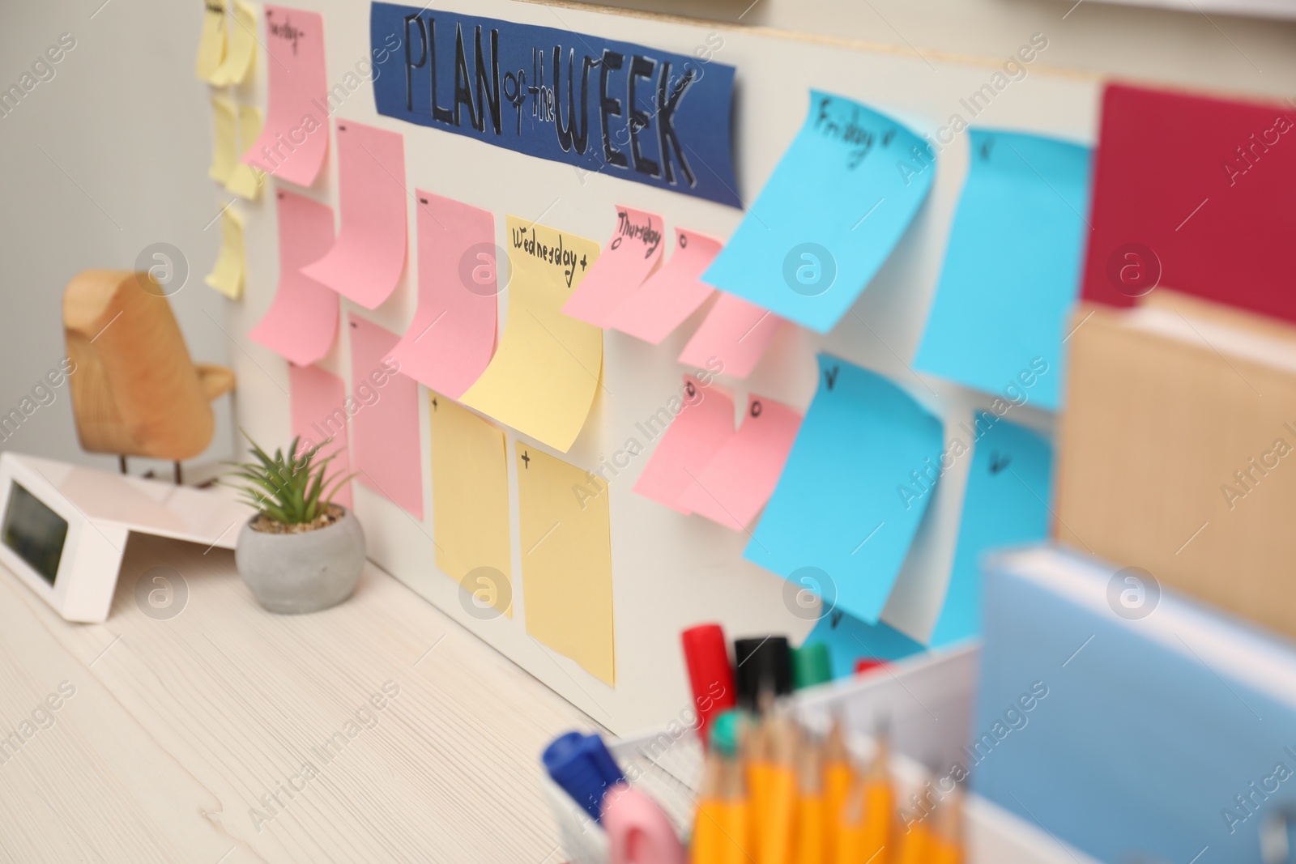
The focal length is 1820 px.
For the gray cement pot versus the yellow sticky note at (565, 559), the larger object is the yellow sticky note.
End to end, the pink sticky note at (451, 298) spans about 7 cm.
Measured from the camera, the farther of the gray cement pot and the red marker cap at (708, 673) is the gray cement pot.
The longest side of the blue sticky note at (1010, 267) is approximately 7 cm.
